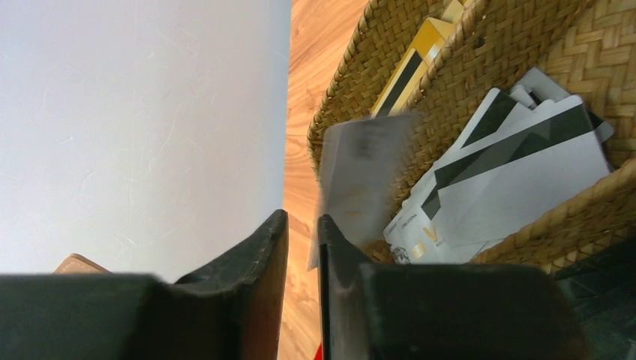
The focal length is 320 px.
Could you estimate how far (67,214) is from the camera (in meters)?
0.48

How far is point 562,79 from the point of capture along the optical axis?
0.503ft

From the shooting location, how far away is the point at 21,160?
45.5 cm

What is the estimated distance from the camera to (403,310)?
31mm

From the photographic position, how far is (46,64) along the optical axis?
1.503ft

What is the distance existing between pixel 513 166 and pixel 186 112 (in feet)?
1.62

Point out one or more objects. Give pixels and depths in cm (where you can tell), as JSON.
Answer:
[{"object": "blurred grey card", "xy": [362, 172]}, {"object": "woven basket", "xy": [352, 67], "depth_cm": 24.0}]

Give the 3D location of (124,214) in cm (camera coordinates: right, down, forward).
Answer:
(-30.2, 5.7, 50.8)

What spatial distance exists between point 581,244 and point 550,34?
9.8 centimetres

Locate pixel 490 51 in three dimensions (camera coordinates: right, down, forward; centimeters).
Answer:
(8.3, -6.0, 15.1)

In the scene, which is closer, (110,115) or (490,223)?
(490,223)

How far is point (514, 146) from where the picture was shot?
0.520 feet

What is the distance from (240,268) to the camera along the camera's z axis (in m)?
0.08

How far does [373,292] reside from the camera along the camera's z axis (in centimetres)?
3.3

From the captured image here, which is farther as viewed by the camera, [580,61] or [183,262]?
[183,262]

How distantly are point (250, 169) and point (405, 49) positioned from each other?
0.39m

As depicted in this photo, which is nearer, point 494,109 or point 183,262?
point 494,109

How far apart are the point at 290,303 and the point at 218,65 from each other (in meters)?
0.41
